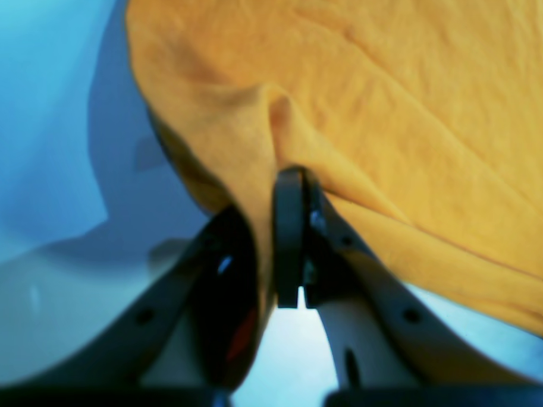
1. Is the spot at (85, 35) set back farther from the camera than the spot at (471, 183)? Return JSON.
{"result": false}
2. Identify the one closer to the camera: the spot at (347, 174) or the spot at (526, 159). Return JSON.
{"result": "spot at (347, 174)"}
3. the depth at the spot at (426, 100) (centimeters)? Round it. Return JSON.
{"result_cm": 21}
4. How far is the spot at (500, 44) from where the picture was taken (centimeters)? Round it. Return JSON.
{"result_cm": 23}
5. Let me know the depth of the spot at (519, 138). (in centimeters) Round it. Return JSON.
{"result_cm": 24}
6. I'd like to know the distance between the spot at (347, 174) and the spot at (426, 100). (in centimeters) Round it. Return JSON.
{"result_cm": 8}
